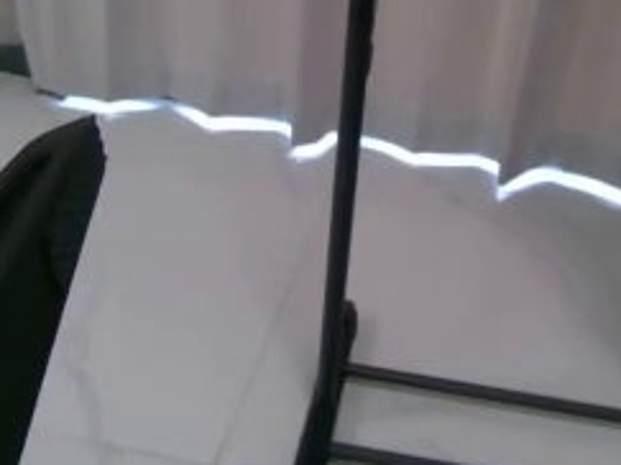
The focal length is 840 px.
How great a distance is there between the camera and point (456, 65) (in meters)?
1.42

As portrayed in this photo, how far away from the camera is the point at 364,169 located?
1.50 m

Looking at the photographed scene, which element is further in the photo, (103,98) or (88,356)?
(103,98)

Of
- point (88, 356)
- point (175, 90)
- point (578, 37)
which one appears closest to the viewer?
point (88, 356)

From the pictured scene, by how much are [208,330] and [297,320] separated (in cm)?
12.6

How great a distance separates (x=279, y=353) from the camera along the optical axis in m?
1.15

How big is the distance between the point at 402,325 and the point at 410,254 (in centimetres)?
16.5

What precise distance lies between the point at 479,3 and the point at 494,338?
0.55m

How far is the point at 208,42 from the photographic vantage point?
1488mm

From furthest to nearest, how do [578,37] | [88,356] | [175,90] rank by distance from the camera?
[175,90], [578,37], [88,356]

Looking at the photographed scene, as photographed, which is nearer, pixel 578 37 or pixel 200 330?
pixel 200 330

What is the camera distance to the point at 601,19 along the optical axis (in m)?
1.32

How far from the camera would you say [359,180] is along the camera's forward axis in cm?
147.5

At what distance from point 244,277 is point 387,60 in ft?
1.54

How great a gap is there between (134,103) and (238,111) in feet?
0.69

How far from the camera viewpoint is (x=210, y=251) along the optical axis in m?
1.30

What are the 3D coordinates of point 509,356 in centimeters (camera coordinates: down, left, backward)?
(17.4, -28.3, -117.9)

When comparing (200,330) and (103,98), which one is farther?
(103,98)

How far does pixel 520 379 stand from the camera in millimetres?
1147

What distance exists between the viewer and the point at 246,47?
147.7 cm

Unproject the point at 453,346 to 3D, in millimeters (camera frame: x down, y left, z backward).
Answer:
(160, -204, -1184)

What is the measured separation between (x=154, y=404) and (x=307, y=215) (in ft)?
1.47

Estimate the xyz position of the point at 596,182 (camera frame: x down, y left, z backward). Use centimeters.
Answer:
(-8.9, -51.6, -147.0)
